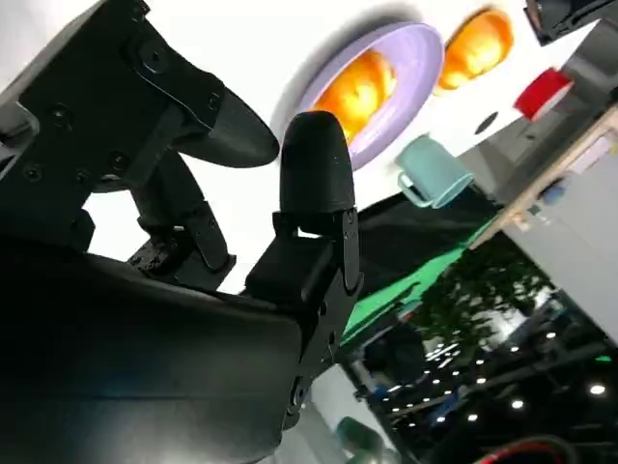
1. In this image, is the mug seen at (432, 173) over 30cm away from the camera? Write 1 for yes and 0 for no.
1
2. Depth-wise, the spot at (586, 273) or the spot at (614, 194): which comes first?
The closer one is the spot at (614, 194).
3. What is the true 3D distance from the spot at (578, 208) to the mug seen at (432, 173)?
About 209cm apart.
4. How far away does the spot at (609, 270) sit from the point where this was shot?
About 220cm.
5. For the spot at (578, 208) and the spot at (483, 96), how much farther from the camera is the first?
153cm, approximately.
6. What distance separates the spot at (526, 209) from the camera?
Roughly 231cm.
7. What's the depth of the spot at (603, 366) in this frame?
Roughly 436cm from the viewpoint.
